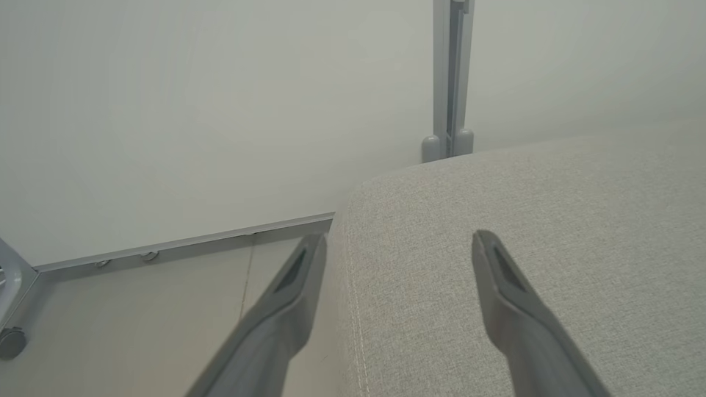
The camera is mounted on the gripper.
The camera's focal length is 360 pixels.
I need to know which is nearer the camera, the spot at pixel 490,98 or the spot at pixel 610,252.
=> the spot at pixel 610,252
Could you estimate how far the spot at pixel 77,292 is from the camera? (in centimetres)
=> about 89.8 cm
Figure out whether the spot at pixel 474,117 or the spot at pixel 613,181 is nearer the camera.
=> the spot at pixel 613,181
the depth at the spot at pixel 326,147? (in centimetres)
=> about 75.9 cm
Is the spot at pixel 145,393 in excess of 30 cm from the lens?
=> yes
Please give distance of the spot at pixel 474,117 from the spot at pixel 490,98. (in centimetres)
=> about 4.8 cm
